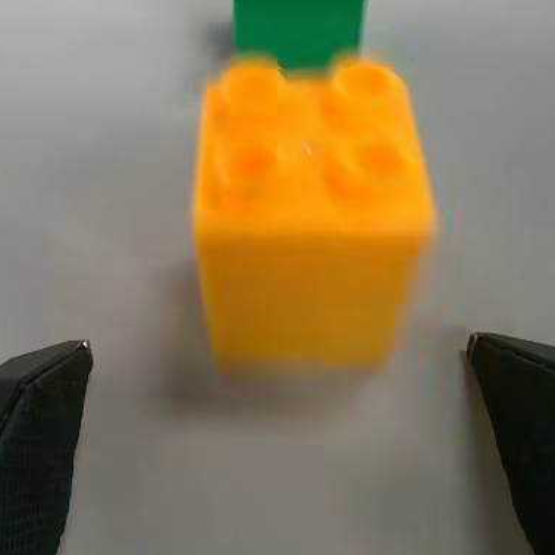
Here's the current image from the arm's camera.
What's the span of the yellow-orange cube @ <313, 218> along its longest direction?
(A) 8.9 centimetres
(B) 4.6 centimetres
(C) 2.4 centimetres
B
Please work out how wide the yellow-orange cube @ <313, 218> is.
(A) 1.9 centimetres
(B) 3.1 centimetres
B
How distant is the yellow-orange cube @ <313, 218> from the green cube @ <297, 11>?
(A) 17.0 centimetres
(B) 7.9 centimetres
B
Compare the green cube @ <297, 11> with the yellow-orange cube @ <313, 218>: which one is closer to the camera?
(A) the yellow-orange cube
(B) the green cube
A
